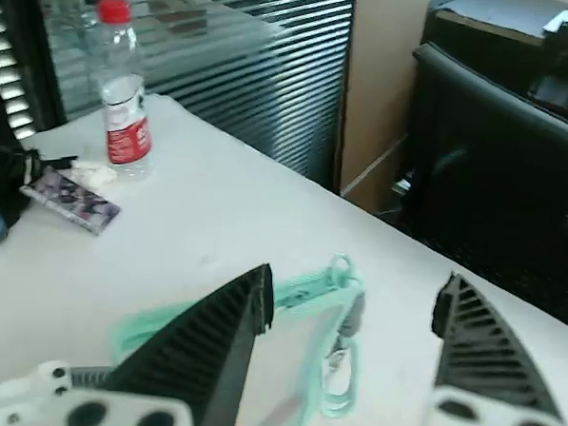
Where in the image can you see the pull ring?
(341,264)

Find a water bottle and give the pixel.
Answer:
(122,85)

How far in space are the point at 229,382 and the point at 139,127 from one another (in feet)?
1.65

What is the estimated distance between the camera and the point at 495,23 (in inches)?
50.03

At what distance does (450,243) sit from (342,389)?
397 mm

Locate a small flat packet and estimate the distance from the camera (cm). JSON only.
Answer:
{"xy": [70, 196], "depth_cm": 52.0}

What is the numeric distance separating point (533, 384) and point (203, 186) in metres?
0.54

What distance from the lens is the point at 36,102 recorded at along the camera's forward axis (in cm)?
64.9

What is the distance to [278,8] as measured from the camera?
962mm

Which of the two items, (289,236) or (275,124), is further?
(275,124)

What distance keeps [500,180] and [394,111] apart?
851mm

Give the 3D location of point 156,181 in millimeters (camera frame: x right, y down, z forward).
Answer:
(-173, -43, 591)

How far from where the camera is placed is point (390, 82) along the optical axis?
4.117 feet

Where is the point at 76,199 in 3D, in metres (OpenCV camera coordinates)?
(-0.246, -0.016, 0.522)

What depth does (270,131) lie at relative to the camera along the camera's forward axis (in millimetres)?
1152

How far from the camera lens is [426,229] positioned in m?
0.74

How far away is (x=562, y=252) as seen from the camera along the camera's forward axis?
583 millimetres

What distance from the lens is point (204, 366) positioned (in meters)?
0.09

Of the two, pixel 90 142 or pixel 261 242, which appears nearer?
pixel 261 242

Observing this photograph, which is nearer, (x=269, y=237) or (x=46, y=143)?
(x=269, y=237)
